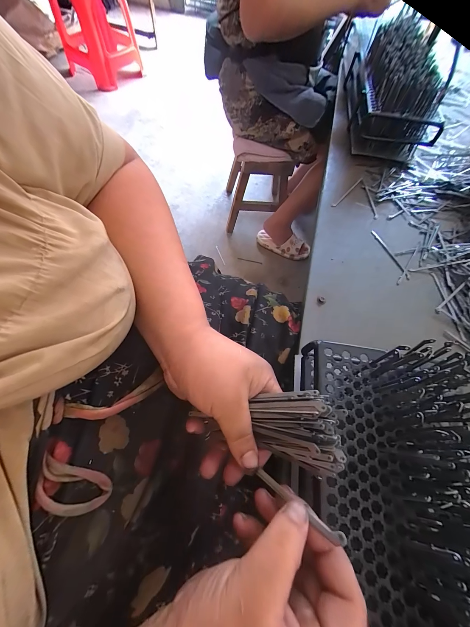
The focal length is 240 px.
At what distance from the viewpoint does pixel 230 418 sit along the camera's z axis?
0.588ft

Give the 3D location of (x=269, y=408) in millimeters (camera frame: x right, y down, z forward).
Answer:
(27, 73, 185)

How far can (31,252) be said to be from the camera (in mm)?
128

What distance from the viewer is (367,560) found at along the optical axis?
172 millimetres

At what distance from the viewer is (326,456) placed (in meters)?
0.168

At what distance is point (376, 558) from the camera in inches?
6.79

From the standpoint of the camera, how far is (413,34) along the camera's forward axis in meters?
0.567

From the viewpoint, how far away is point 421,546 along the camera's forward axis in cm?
17.5

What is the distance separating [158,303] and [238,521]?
175 millimetres

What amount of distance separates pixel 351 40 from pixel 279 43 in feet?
1.408

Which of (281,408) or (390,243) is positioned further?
(390,243)

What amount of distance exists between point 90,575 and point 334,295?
40.4 centimetres

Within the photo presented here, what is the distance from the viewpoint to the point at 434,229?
460 millimetres

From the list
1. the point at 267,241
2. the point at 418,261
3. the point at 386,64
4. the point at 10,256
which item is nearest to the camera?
the point at 10,256

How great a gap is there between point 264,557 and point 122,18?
2.197 m

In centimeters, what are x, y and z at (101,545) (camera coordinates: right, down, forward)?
(-9.8, 17.0, 17.7)

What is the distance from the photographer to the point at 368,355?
23.9cm

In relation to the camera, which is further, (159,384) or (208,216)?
(208,216)

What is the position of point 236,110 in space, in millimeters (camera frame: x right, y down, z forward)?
(4, -598, 711)

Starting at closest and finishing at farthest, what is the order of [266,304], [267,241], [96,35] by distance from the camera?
[266,304], [267,241], [96,35]

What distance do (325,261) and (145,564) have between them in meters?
0.426

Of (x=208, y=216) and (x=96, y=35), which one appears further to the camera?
(x=96, y=35)

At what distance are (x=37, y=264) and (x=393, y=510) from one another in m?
0.293
